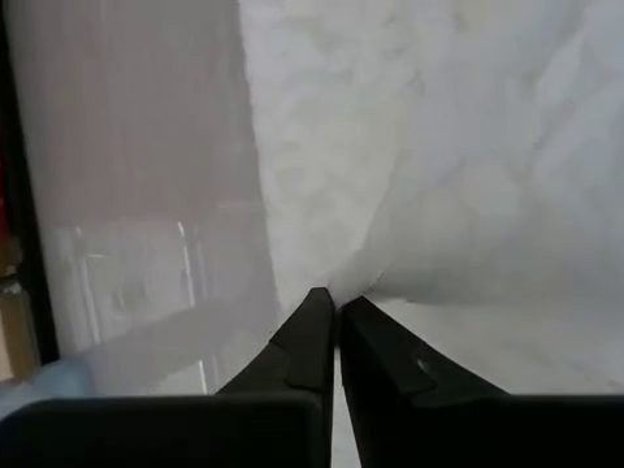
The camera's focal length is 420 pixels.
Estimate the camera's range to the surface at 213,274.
Approximately 25.3cm.
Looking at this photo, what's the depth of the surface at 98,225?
Depth: 32.4cm.
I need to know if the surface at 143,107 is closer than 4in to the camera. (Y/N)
N
